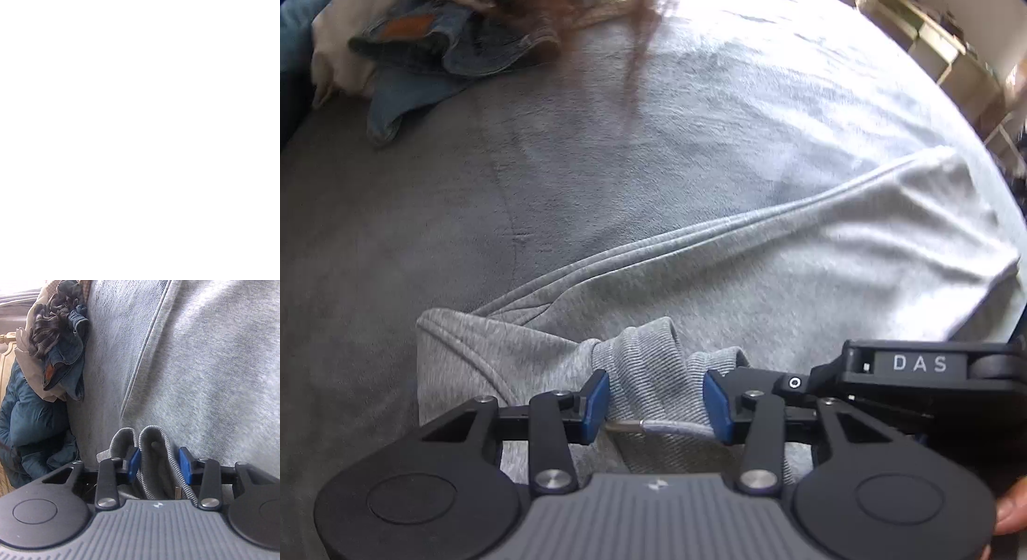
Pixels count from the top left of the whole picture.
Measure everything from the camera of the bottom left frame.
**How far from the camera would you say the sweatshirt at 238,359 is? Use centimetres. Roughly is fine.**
12

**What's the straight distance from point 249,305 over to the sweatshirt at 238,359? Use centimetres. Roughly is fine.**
5

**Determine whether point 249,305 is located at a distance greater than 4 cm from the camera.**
yep

